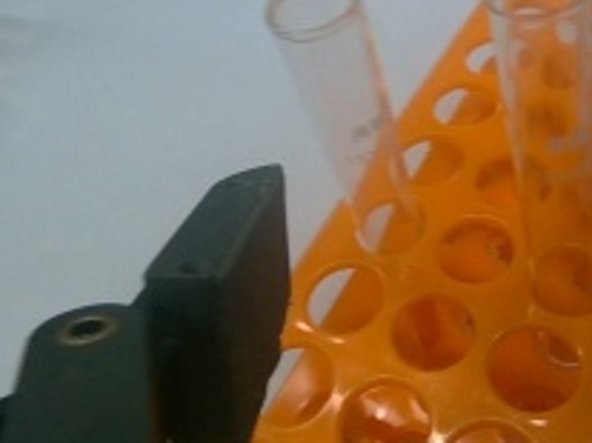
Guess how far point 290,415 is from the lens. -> 0.131 m
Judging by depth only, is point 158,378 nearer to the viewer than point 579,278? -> Yes
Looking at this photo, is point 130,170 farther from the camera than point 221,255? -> Yes
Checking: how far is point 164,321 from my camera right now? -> 0.075 m
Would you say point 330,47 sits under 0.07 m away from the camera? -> No
